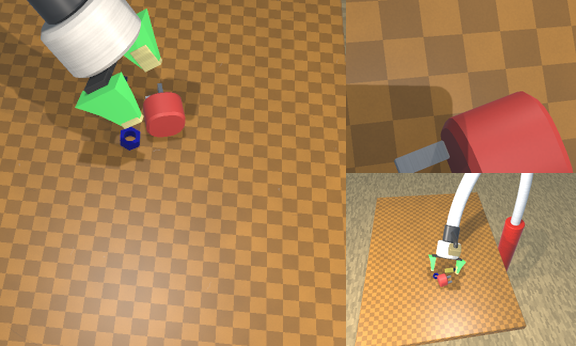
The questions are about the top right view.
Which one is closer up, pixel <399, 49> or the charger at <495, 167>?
charger at <495, 167>

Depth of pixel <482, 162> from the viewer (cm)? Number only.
12.1

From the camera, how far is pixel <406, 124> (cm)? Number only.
16.1

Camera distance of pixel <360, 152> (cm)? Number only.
15.7

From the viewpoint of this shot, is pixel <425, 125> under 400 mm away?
Yes.

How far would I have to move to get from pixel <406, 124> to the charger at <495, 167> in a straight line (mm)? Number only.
50

